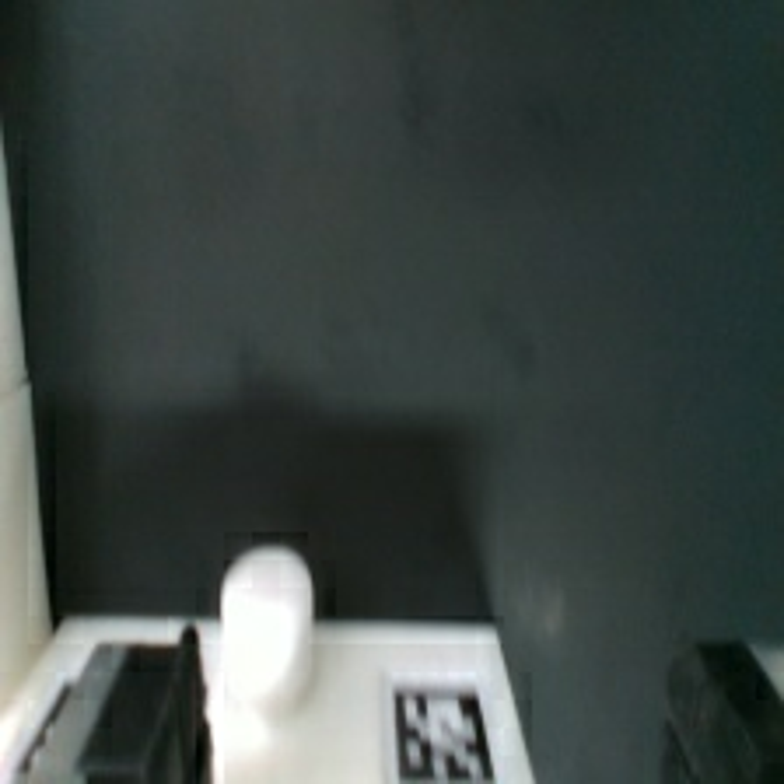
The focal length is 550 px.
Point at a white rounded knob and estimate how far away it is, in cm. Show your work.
Location: (267, 593)
Edges: (222, 630), (309, 630)
Span in the image = 309 - 222 = 87 px
Real span ≈ 1.8 cm
Distance from the camera = focal length * real span / span in the image = 550 * 1.8 / 87 = 11.4 cm
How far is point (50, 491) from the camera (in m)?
0.137
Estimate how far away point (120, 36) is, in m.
0.121
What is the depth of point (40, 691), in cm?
12.9
